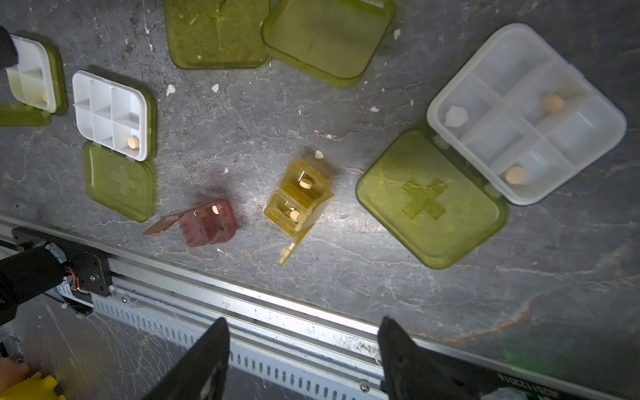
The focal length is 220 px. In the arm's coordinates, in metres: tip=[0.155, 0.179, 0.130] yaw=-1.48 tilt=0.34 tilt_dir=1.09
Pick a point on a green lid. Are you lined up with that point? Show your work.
Green lid: at (421, 190)
Where the gripper would land: (349, 220)
Offset right in the image ≈ 0.057 m
Offset up in the image ≈ 0.032 m
Image right, in the arm's axes = (cos(yaw), sin(yaw)) = (cos(-1.48), sin(-1.48)) = (0.091, -0.996)
Image up, in the arm's axes = (-sin(yaw), cos(yaw)) = (0.996, 0.091)
Move = offset right × image right + offset up × image up = 0.057 × (0.091, -0.996) + 0.032 × (0.996, 0.091) = (0.037, -0.054) m
Goal = tip + move = (0.155, 0.179) + (0.037, -0.054) = (0.192, 0.125) m
Length of the move = √(0.037² + (-0.054)²) = 0.065 m
Lined up (within 0.02 m)? 0.065 ≥ 0.02, so no
